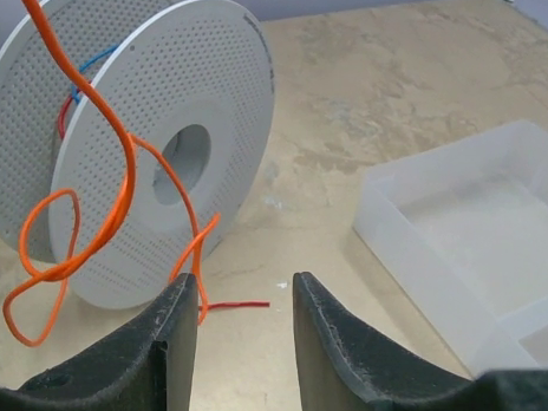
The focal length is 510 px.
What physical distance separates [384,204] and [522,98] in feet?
1.003

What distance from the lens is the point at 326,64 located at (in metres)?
0.611

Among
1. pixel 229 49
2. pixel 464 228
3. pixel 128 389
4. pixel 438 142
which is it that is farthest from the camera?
pixel 438 142

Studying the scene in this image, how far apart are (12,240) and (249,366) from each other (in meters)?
0.169

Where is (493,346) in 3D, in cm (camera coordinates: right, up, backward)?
(13.1, -8.5, -30.9)

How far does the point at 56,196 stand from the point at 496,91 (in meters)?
0.511

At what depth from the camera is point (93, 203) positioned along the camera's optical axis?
0.257 metres

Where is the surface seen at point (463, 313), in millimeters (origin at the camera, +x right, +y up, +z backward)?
(119, -68, -326)

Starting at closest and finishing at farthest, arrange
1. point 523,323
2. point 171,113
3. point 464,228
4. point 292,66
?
point 171,113, point 523,323, point 464,228, point 292,66

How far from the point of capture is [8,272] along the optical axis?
37.6 cm

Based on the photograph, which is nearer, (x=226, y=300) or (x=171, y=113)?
(x=171, y=113)

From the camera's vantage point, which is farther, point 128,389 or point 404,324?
point 404,324

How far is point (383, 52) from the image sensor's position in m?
0.638

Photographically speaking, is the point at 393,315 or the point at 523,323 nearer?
the point at 523,323

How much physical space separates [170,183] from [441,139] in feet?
0.982

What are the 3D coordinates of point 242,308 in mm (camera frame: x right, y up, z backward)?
(-23, -74, -364)

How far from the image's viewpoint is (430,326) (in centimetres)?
36.2

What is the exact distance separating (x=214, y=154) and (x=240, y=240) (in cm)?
9.3

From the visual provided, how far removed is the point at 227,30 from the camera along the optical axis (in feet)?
0.960

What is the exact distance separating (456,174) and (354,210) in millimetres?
94

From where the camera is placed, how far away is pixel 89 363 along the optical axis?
3.15 inches

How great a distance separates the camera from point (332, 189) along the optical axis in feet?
1.502

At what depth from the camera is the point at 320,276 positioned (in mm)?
389
